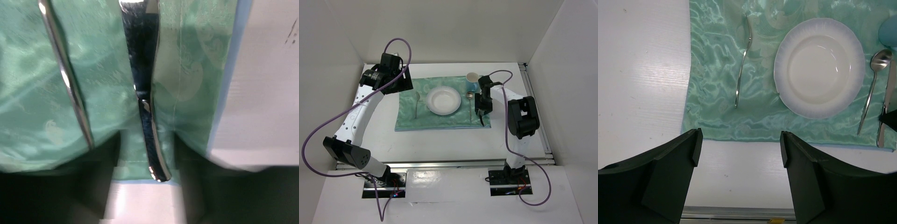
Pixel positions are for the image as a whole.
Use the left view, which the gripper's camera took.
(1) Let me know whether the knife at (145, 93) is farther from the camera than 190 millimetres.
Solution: No
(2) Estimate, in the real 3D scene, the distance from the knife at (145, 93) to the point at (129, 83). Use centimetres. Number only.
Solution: 1.4
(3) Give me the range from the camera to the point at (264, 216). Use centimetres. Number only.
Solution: 2.8
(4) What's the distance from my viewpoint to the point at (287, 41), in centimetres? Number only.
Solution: 10.9
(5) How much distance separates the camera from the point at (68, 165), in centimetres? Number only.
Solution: 7.9
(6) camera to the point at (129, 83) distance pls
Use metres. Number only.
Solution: 0.128
